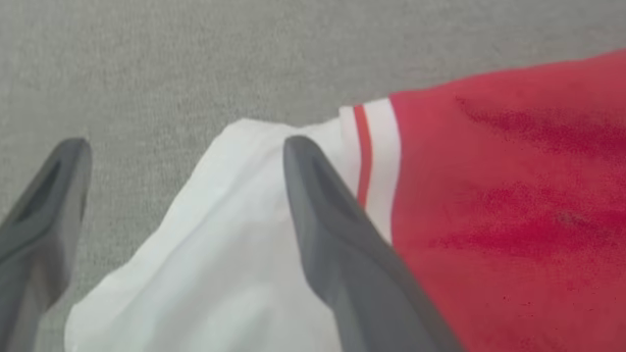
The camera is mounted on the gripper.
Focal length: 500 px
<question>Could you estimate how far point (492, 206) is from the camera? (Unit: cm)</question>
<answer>17.5 centimeters</answer>
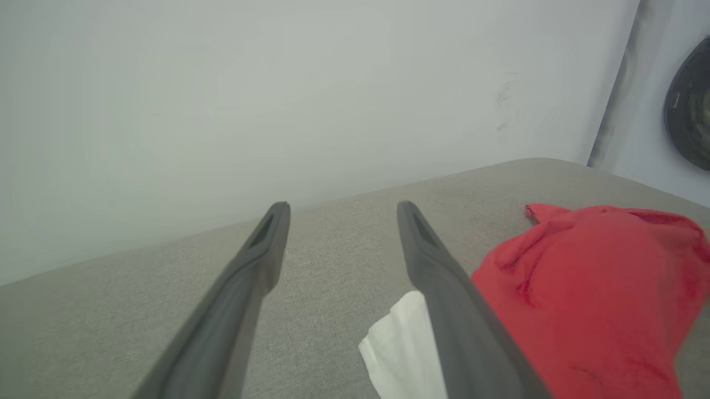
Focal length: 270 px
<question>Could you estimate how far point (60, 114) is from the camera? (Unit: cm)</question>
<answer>41.9 centimeters</answer>
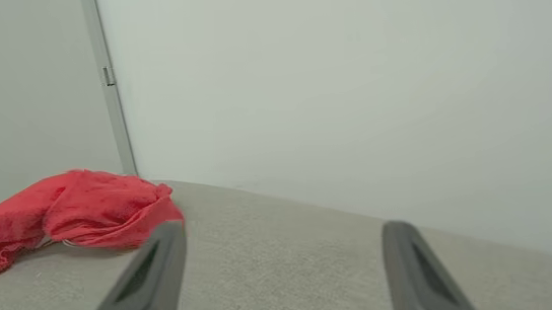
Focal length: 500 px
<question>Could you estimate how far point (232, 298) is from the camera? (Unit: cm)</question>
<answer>36.7 centimeters</answer>
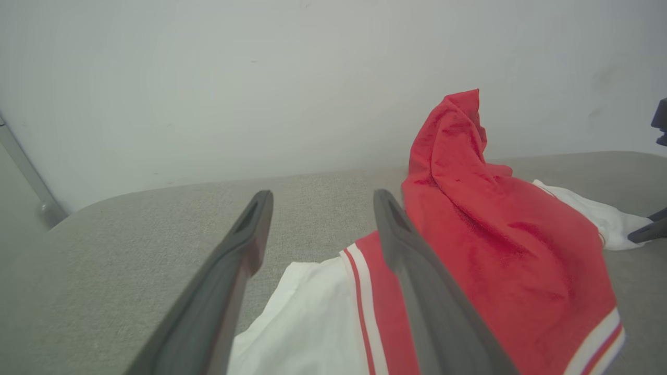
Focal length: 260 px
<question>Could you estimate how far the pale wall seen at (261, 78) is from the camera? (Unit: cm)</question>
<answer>50.8 centimeters</answer>
